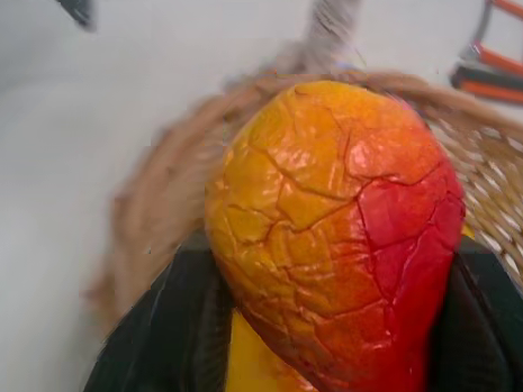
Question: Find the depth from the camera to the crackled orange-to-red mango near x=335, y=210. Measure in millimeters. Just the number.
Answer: 66

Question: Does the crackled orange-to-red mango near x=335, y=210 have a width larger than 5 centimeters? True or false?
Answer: False.

